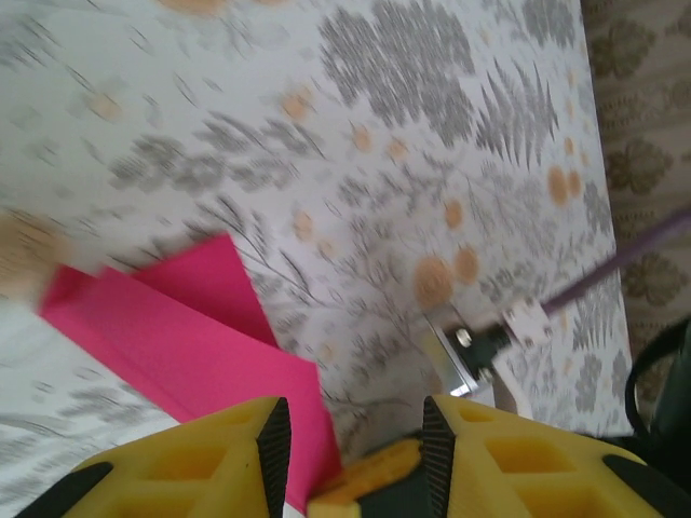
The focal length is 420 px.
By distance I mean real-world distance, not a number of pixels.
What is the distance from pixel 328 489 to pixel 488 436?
0.165m

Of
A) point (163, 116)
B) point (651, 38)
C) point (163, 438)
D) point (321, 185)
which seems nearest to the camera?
point (163, 438)

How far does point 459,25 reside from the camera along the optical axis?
0.322 meters

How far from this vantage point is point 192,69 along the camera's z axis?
0.186 m

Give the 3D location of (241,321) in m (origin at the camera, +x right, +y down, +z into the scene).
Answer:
(-0.049, 0.028, 0.191)

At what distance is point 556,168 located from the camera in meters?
0.412

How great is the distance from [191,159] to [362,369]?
0.463 feet

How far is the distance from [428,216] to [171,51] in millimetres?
176

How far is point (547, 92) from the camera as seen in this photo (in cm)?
41.3

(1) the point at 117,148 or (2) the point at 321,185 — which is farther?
(2) the point at 321,185

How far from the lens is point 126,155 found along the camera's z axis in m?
0.167

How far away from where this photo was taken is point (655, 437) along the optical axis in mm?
167

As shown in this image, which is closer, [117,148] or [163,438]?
[163,438]

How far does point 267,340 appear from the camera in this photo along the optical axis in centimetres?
19.9

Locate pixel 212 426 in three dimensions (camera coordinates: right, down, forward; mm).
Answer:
(-25, 30, 75)

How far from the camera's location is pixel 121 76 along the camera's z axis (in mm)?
167

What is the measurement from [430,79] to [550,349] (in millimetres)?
257
